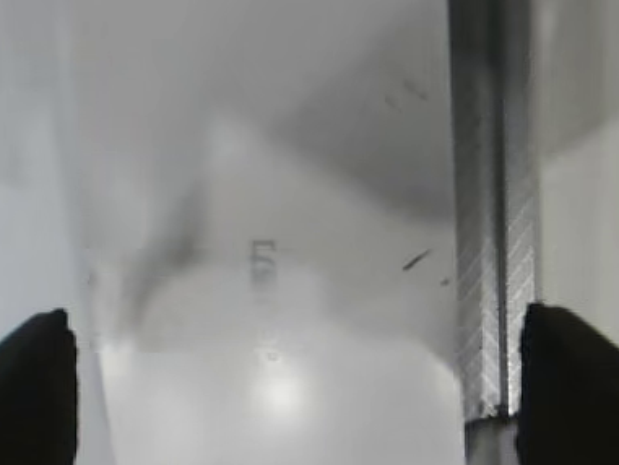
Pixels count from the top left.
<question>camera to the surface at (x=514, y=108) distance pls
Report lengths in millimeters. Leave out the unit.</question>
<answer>153</answer>
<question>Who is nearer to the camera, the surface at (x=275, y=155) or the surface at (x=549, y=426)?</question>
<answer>surface at (x=549, y=426)</answer>
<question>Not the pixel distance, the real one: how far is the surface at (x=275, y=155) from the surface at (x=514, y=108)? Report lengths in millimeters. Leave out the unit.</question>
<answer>52</answer>
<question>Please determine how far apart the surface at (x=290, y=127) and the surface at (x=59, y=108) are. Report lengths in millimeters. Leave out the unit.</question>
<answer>60</answer>
